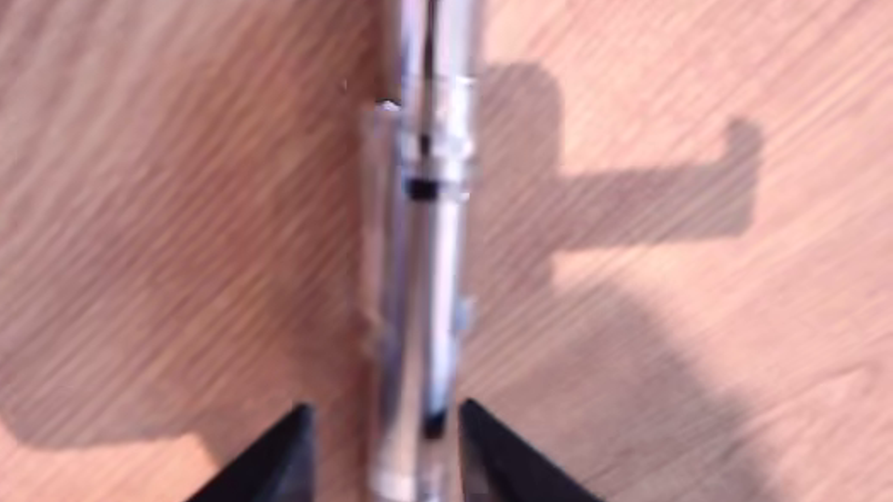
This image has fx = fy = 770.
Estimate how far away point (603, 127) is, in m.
0.136
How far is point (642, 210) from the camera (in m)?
0.142
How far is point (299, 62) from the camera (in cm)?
12.7
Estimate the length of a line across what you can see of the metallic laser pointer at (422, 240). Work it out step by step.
Real size: about 1.7 cm
Edge pixels: (365, 238), (462, 243)
Apparent size = sqrt((462 - 365)^2 + (243 - 238)^2) = 97 px
